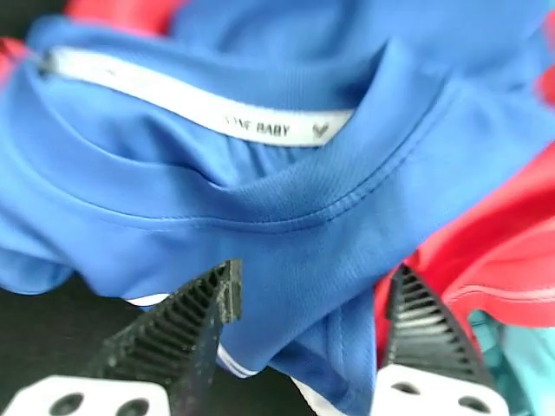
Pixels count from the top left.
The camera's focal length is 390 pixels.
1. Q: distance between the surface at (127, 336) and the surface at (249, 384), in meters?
0.144
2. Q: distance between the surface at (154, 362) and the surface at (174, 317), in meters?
0.014
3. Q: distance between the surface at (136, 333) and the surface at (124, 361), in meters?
0.008
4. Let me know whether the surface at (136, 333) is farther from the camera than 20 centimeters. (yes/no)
No
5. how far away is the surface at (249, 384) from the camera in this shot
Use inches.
8.4
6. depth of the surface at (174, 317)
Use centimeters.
9.9
